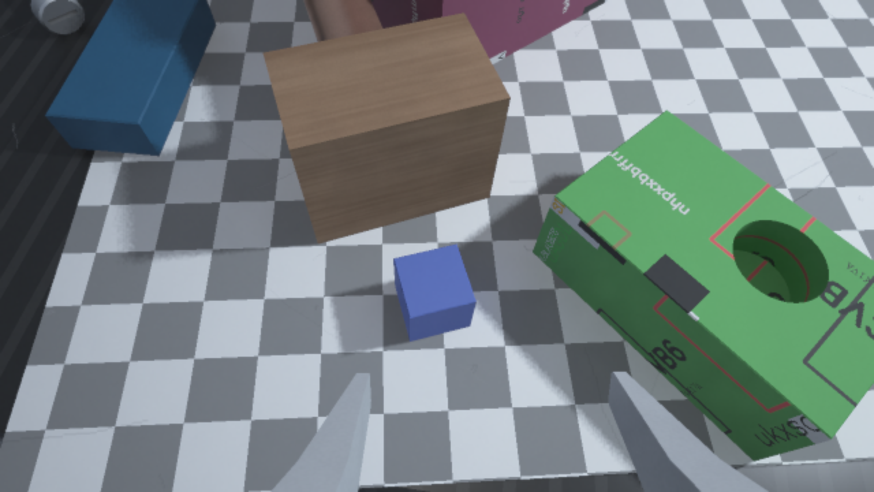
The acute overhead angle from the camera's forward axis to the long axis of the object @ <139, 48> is 2°.
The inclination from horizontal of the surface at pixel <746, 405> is 90°.
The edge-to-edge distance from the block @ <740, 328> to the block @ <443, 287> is 3.9 cm.
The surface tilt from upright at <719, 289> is 90°.
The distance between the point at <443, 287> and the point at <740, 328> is 10.7 cm.
